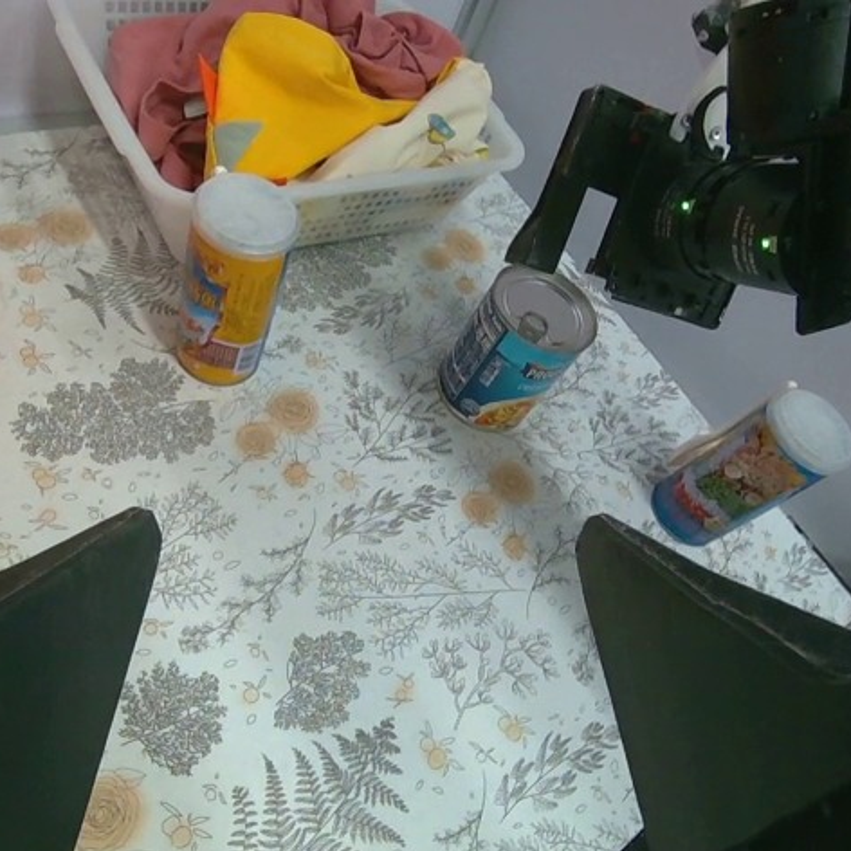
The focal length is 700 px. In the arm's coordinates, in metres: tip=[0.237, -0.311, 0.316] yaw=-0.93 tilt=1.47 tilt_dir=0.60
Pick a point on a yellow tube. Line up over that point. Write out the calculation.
Yellow tube: at (231, 276)
Spot straight below the gripper: (188, 761)
Gap right in the picture ≈ -0.023 m, ignoring height (the point only appears right of the landing spot because of the viewpoint)
Gap up in the picture ≈ 0.253 m
Picture right, in the arm's axes = (cos(yaw), sin(yaw)) = (cos(-0.93), sin(-0.93)) = (0.598, -0.802)
Picture up, in the arm's axes = (-sin(yaw), cos(yaw)) = (0.802, 0.598)
Move = gap right × picture right + gap up × picture up = -0.023 × (0.598, -0.802) + 0.253 × (0.802, 0.598) = (0.189, 0.170) m
Target = tip + move = (0.237, -0.311) + (0.189, 0.170) = (0.426, -0.141) m
Distance to move = √(0.189² + 0.170²) = 0.254 m
Lined up already (within 0.02 m)? 0.254 ≥ 0.02, so no
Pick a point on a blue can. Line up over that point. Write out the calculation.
Blue can: at (518, 347)
Spot straight below the gripper: (188, 761)
Gap right in the picture ≈ 0.180 m
Gap up in the picture ≈ 0.263 m
Picture right, in the arm's axes = (cos(yaw), sin(yaw)) = (cos(-0.93), sin(-0.93)) = (0.598, -0.802)
Picture up, in the arm's axes = (-sin(yaw), cos(yaw)) = (0.802, 0.598)
Move = gap right × picture right + gap up × picture up = 0.180 × (0.598, -0.802) + 0.263 × (0.802, 0.598) = (0.319, 0.013) m
Target = tip + move = (0.237, -0.311) + (0.319, 0.013) = (0.556, -0.298) m
Distance to move = √(0.319² + 0.013²) = 0.319 m
Lined up already (within 0.02 m)? 0.319 ≥ 0.02, so no
